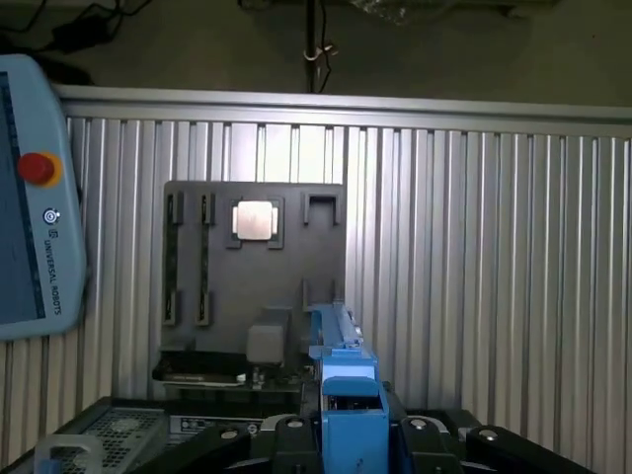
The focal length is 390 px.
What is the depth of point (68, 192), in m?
0.401
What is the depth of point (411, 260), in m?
0.451
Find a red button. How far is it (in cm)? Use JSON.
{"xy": [36, 168], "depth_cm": 38.3}
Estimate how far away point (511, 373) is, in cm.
45.1
